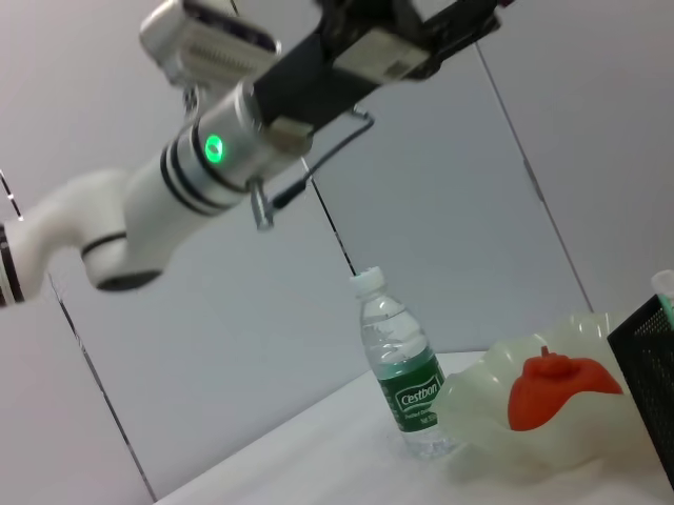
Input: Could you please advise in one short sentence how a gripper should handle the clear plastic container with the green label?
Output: Grip it gently around the middle and keep it upright so the thin plastic isn't crushed.
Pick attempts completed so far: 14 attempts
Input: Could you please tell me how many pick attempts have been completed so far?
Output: 14 attempts
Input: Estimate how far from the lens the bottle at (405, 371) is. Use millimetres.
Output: 571
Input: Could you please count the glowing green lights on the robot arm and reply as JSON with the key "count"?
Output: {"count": 1}
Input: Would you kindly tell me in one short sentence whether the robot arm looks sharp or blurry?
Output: The robot arm looks blurry.
